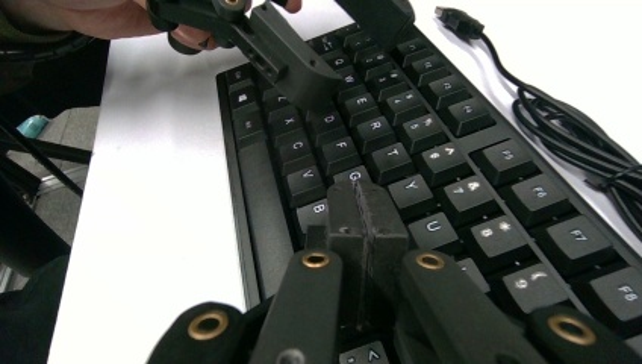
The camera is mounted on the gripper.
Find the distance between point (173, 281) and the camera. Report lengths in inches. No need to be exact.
Estimated at 6 inches.
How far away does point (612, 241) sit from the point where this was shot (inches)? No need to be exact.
That's 4 inches.
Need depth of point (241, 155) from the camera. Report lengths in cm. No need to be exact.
Its depth is about 16 centimeters.
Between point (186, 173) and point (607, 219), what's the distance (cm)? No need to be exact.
Around 20 centimeters.
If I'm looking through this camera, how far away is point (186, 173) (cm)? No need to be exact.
It's roughly 19 centimeters from the lens.
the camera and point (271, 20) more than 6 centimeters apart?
yes
